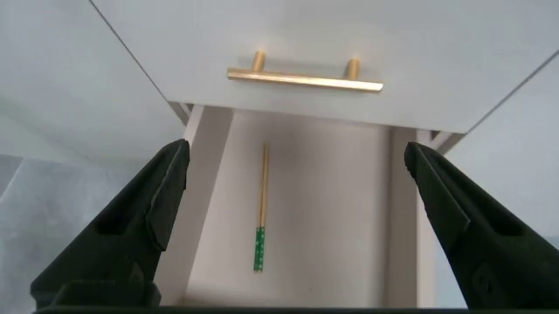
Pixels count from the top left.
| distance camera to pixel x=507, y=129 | 338 millimetres |
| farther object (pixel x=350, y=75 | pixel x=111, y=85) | pixel x=111, y=85 |
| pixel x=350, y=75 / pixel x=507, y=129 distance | 217 millimetres |
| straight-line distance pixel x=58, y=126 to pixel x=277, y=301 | 529 millimetres |
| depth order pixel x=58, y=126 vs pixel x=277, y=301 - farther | pixel x=58, y=126 |
